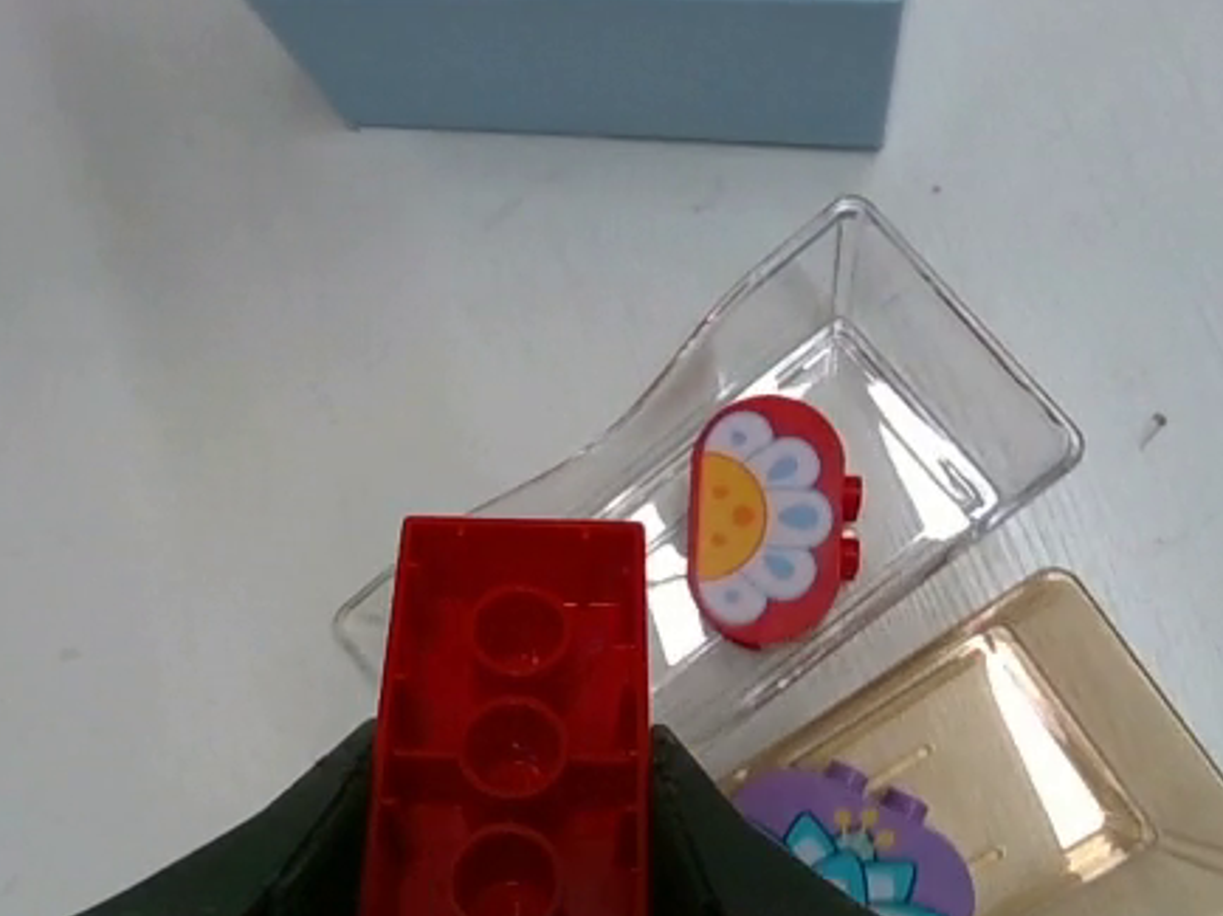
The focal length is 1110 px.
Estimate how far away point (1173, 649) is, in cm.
28.8
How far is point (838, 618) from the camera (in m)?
0.306
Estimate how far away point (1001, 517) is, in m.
0.300
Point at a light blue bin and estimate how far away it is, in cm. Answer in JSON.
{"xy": [767, 38], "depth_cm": 26.5}
